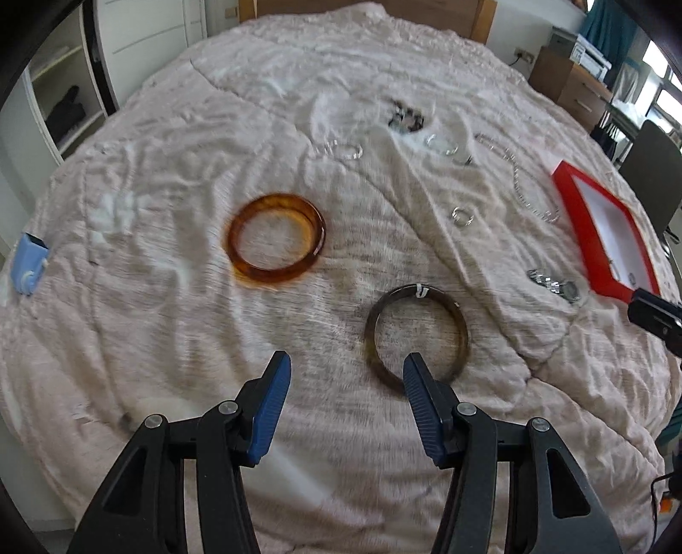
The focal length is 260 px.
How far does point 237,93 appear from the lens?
1.049ft

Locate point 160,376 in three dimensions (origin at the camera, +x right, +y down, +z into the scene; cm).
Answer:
(-12.7, 5.9, 13.9)

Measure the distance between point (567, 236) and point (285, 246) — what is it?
30.7 centimetres

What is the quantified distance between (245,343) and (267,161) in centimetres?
16.1

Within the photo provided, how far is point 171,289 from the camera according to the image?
0.162 meters

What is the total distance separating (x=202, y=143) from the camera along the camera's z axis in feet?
0.725

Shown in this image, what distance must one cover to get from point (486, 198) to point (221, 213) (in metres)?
0.242

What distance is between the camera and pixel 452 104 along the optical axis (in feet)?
1.089

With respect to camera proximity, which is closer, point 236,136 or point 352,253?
point 352,253

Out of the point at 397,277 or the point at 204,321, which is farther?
the point at 397,277

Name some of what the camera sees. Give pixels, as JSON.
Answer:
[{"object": "dark bangle", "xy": [415, 337]}]

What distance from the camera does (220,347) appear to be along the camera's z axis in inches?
5.95

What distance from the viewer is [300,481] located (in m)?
0.117

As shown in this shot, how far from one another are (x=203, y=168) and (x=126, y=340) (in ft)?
0.562

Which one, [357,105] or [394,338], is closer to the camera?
[394,338]

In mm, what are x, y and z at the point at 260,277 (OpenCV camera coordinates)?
(-61, -9, 179)

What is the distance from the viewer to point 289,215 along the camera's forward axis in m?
0.201

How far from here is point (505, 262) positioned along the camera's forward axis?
190 millimetres
